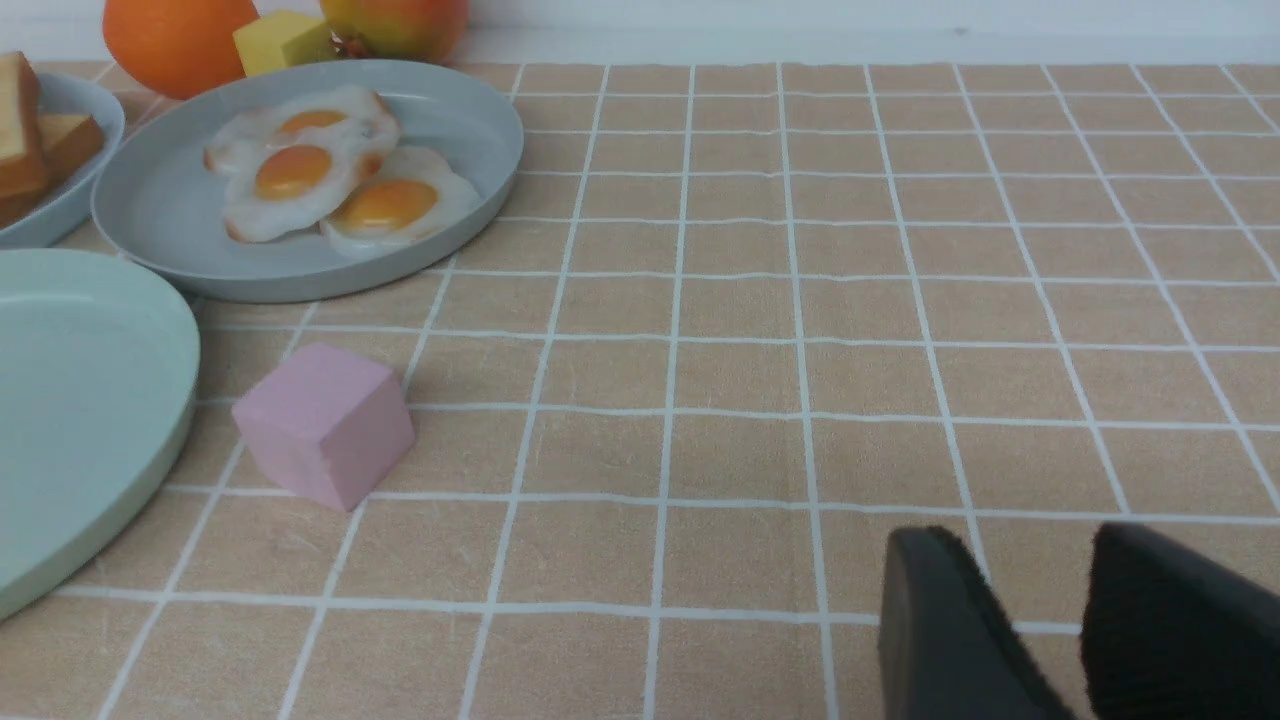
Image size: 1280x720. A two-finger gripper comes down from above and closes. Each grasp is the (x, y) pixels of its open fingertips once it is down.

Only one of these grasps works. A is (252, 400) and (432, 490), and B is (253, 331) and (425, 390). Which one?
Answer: A

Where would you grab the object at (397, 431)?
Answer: [[236, 457], [383, 493]]

